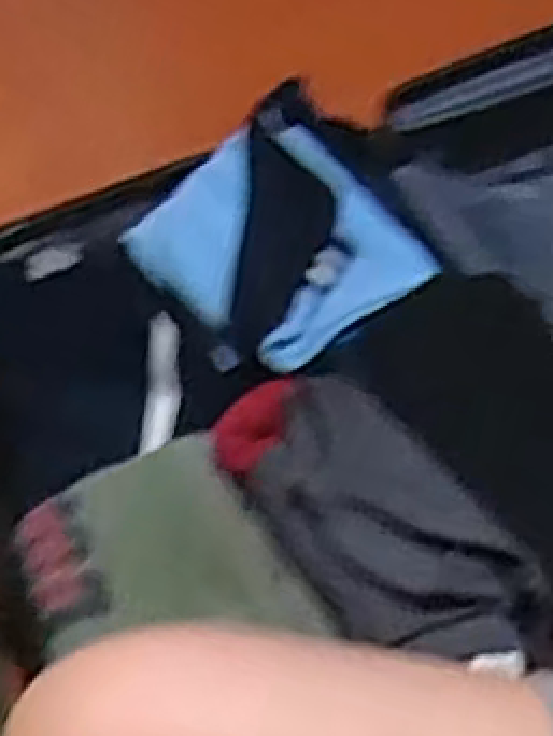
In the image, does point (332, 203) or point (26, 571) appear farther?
point (332, 203)

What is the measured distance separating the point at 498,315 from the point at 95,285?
307 mm

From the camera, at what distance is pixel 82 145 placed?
5.216ft

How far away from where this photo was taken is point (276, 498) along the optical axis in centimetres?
78.0

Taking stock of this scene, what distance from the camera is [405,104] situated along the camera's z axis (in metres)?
1.118

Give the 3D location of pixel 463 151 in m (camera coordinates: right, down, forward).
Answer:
(0.185, -0.214, 1.166)

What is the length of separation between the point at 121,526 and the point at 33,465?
128 millimetres

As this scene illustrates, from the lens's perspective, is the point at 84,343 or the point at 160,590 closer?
the point at 160,590

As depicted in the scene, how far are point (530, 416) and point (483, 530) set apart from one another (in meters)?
0.162

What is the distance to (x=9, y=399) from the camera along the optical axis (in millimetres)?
904

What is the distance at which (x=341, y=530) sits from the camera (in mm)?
754

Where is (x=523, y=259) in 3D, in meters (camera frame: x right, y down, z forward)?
(0.223, -0.099, 1.076)

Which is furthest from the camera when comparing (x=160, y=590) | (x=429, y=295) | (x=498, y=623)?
(x=429, y=295)

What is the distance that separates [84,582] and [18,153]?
2.994 ft

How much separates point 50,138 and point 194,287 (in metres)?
0.753

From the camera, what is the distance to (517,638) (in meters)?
0.696

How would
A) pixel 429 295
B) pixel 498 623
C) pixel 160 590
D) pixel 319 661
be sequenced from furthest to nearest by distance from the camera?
pixel 429 295 → pixel 160 590 → pixel 498 623 → pixel 319 661

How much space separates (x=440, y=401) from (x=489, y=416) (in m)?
0.036

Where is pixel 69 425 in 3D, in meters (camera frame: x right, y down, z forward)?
(-0.156, 0.042, 0.913)

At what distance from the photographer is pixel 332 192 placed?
934mm

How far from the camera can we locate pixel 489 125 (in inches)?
45.87

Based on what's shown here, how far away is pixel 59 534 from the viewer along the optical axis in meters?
0.828

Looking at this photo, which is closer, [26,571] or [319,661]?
[319,661]
